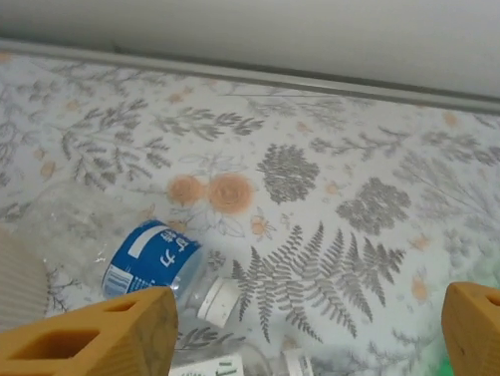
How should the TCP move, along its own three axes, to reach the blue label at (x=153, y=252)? left by 0.11 metres, down by 0.10 metres, forward by 0.15 metres
